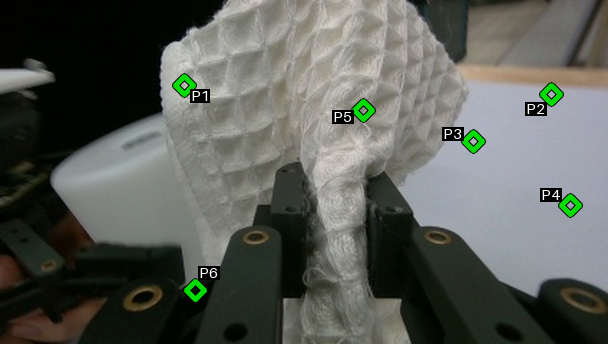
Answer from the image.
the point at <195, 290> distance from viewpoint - 6.4 centimeters
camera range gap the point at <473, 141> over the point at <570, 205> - 8.0 centimeters
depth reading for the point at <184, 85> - 9.2 centimeters
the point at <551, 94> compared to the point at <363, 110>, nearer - the point at <363, 110>
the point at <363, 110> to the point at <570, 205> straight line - 21.3 centimeters
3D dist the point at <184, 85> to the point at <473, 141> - 28.2 centimeters
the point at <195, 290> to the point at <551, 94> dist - 39.7 centimeters
